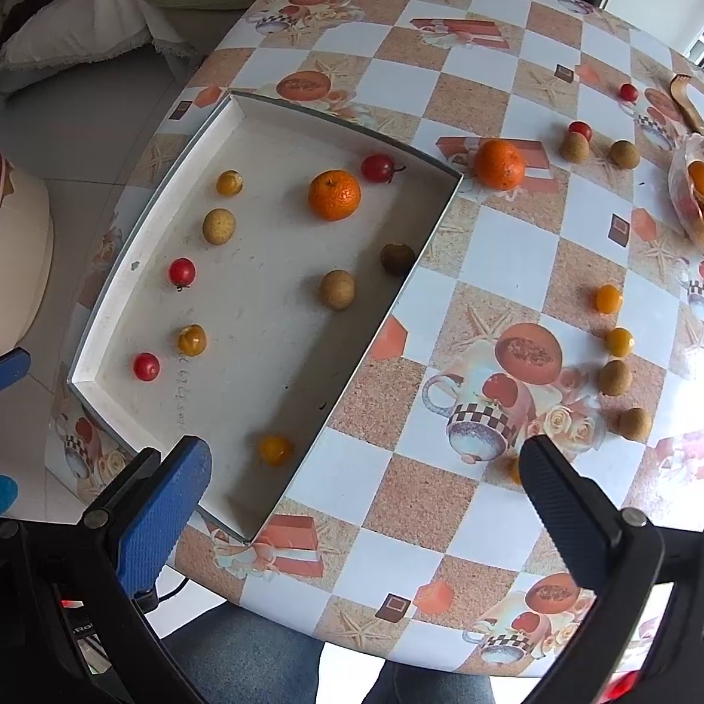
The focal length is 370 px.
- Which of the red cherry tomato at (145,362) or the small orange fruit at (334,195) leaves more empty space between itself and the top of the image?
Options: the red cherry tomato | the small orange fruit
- the red cherry tomato
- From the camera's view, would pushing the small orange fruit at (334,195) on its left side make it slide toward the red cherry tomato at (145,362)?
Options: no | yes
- no
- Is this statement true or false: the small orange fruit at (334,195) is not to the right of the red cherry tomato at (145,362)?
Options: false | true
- false
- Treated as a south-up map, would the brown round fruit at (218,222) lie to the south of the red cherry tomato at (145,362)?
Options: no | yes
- yes
